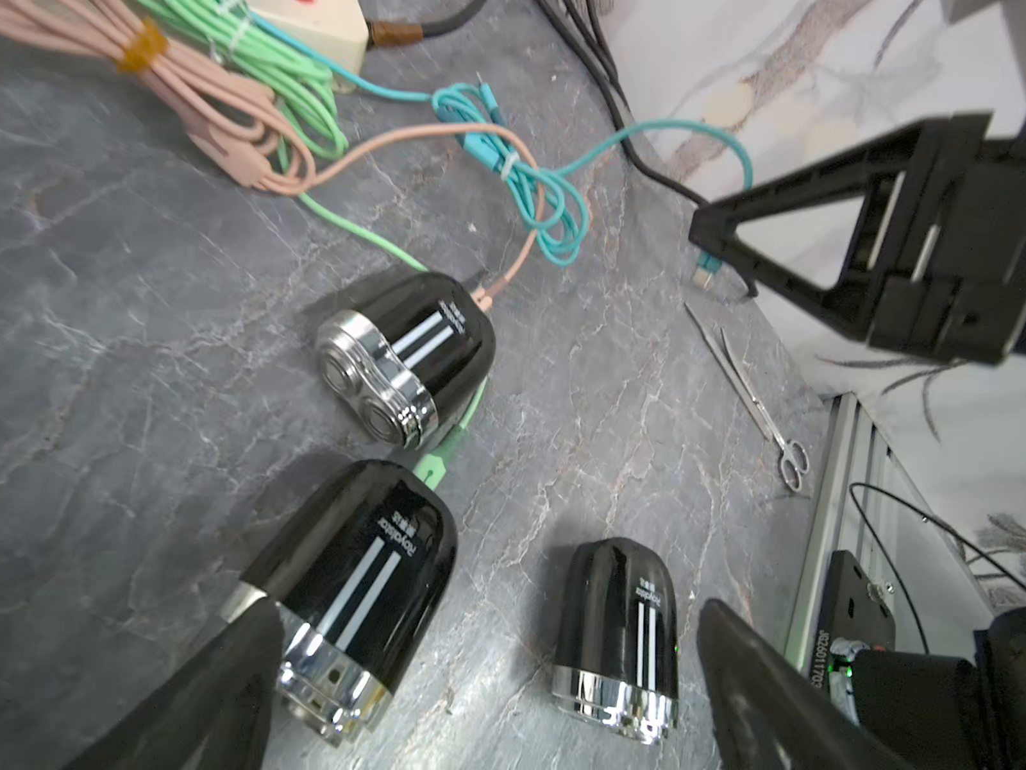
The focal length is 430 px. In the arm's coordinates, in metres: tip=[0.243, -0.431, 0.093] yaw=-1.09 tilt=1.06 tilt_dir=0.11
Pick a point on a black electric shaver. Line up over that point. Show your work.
Black electric shaver: pixel (355, 565)
Spot straight below the gripper: (413, 622)
Gap right in the image ≈ -0.020 m
Gap up in the image ≈ 0.014 m
Image right, in the arm's axes = (cos(yaw), sin(yaw)) = (cos(-1.09), sin(-1.09)) = (0.462, -0.887)
Image up, in the arm's axes = (-sin(yaw), cos(yaw)) = (0.887, 0.462)
Move = gap right · image right + gap up · image up = -0.020 · (0.462, -0.887) + 0.014 · (0.887, 0.462) = (0.003, 0.024) m
Goal = tip + move = (0.243, -0.431) + (0.003, 0.024) = (0.246, -0.407) m
Length of the move = √(0.003² + 0.024²) = 0.024 m
Lined up before moving (within 0.02 m)? 0.024 ≥ 0.02, so no
